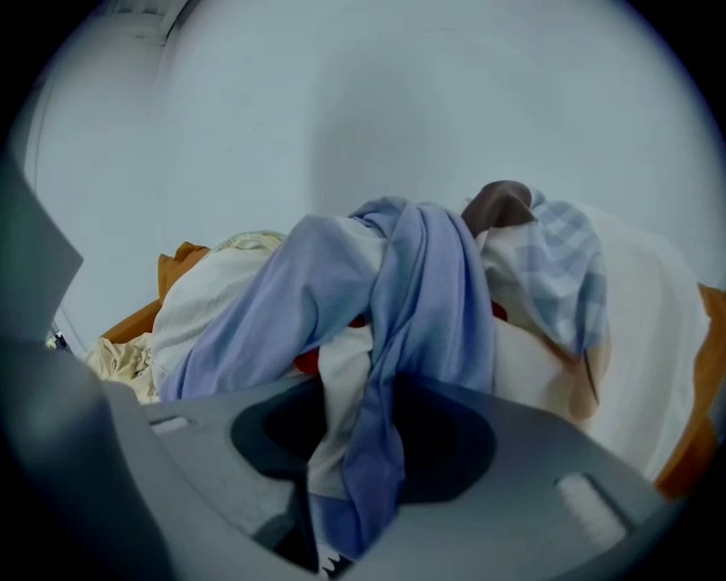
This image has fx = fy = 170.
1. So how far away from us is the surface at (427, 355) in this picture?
3.1 in.
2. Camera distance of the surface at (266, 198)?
13.2 in.
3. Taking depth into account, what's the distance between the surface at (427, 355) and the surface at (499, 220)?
3.1 in.
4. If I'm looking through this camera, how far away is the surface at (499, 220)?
2.8 in.
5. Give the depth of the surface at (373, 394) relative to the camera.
3.3 in.
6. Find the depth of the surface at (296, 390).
2.7 in.
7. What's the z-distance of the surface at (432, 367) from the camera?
3.0 in.
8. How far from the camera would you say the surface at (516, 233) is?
2.5 in.
